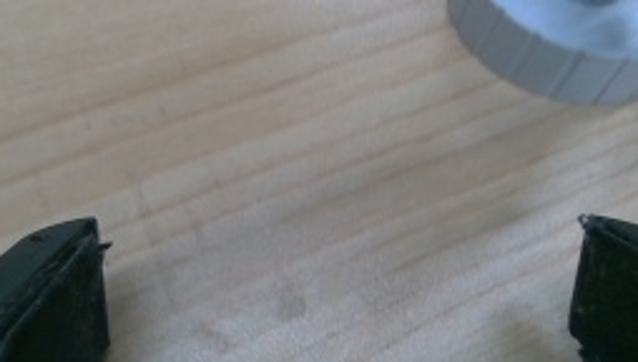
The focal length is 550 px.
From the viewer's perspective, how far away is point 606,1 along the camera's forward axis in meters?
0.133

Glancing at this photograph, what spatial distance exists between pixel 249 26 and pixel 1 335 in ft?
0.328

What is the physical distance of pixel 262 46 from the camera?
5.32 inches

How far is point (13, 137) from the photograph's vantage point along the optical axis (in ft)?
0.379

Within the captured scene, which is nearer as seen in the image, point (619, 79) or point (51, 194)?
point (51, 194)

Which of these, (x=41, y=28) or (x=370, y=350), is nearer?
(x=370, y=350)

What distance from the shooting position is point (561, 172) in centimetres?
12.4

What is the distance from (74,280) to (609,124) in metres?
0.121

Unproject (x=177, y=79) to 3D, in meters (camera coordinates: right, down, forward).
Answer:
(-0.034, -0.024, 0.128)

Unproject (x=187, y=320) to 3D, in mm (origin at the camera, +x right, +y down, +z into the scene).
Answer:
(-25, 26, 99)

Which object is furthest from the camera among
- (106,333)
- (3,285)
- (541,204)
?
(541,204)

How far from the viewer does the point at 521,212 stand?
4.65 inches

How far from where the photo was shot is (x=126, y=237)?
0.348 ft

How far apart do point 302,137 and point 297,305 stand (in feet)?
0.127

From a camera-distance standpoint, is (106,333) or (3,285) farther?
(106,333)

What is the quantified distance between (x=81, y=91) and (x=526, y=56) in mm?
102

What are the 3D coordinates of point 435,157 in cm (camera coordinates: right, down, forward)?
(2.6, -0.5, 12.3)

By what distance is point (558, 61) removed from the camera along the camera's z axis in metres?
0.127

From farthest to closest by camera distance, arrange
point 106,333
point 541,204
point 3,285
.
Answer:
1. point 541,204
2. point 106,333
3. point 3,285

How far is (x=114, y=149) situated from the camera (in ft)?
0.381

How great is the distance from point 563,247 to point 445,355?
0.035m

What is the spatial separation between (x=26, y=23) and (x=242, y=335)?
9.5cm

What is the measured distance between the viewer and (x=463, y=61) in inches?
5.45
